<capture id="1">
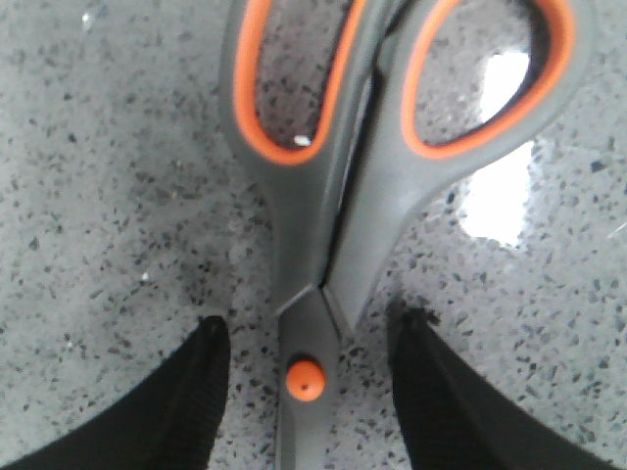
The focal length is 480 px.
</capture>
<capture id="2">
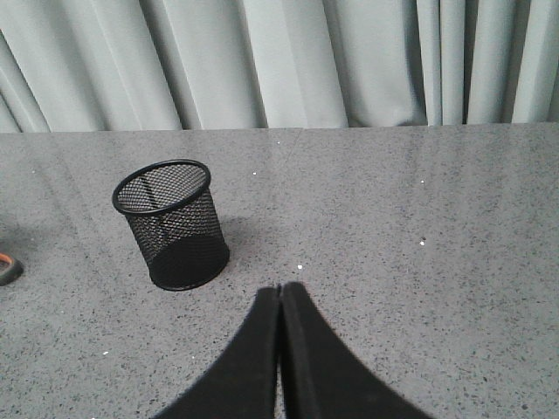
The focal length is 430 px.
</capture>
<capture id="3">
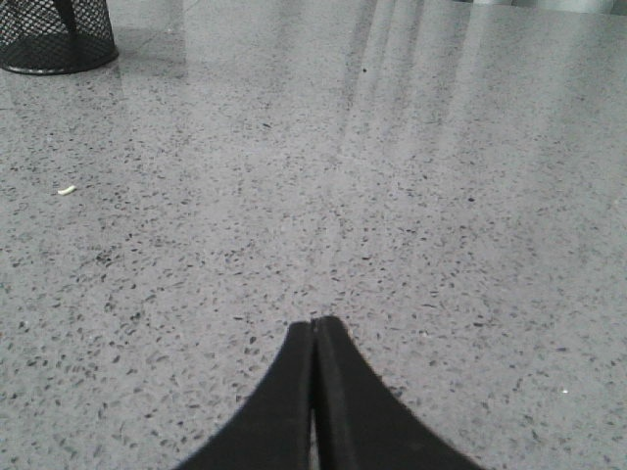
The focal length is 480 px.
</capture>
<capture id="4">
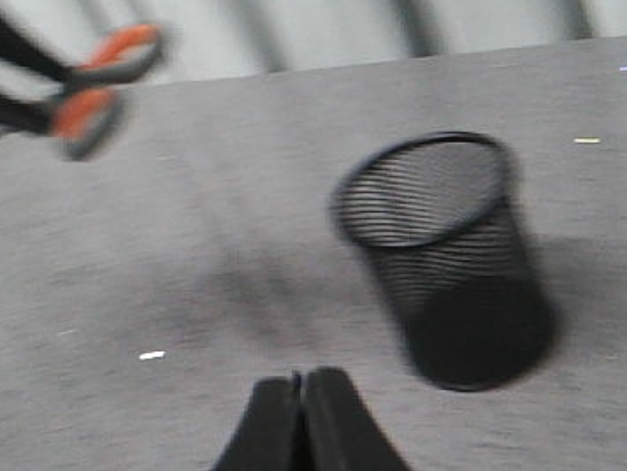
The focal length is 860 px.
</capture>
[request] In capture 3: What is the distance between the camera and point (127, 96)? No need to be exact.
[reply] 31 centimetres.
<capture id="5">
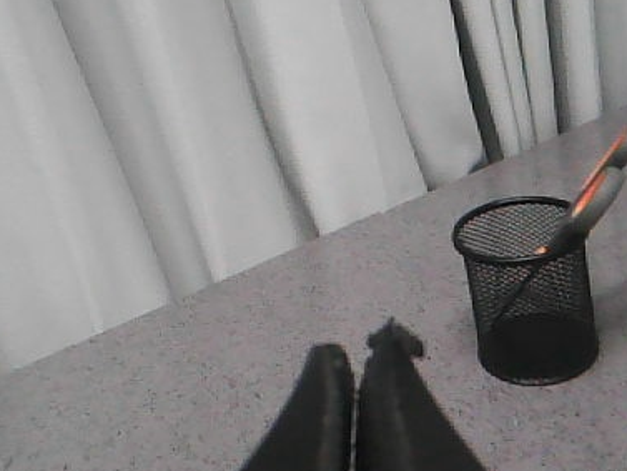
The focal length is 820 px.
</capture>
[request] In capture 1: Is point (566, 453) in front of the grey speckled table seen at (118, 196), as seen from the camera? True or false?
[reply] true
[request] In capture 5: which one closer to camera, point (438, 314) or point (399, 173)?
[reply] That's point (438, 314).
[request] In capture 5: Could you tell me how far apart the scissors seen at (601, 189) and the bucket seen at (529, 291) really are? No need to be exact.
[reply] Close to 8 centimetres.
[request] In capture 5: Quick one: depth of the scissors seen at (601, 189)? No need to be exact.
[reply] Estimated at 48 centimetres.
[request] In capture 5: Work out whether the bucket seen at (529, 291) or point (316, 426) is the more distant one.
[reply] Farther: the bucket seen at (529, 291)
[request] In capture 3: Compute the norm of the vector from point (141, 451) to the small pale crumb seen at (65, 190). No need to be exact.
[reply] approx 14 centimetres
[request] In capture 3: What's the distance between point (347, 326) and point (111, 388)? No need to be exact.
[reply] About 8 centimetres.
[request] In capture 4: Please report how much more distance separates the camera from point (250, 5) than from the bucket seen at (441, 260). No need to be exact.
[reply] by 44 centimetres
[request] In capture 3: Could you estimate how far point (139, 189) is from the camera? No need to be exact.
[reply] Its depth is about 23 centimetres.
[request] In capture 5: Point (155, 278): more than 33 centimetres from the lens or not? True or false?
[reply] true
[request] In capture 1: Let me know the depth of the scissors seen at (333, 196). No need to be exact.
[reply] About 12 centimetres from the camera.
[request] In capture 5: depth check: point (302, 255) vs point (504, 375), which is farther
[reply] The farther one is point (302, 255).
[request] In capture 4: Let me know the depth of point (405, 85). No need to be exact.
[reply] 69 centimetres, roughly.
